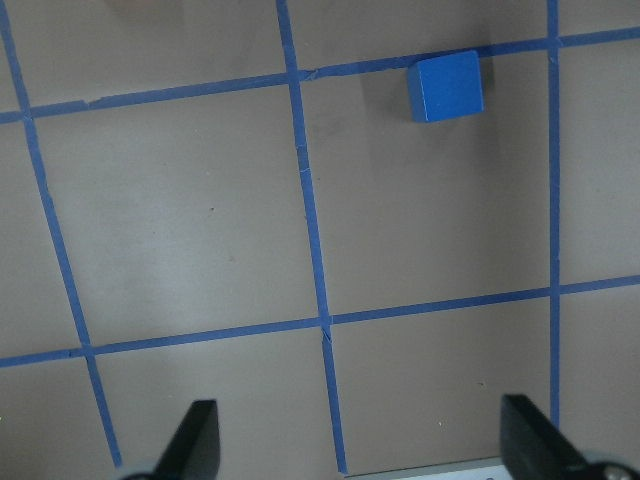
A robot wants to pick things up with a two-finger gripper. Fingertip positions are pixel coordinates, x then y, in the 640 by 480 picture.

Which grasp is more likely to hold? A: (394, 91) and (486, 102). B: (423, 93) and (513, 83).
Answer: A

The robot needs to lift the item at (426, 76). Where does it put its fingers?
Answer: [[413, 133], [469, 44]]

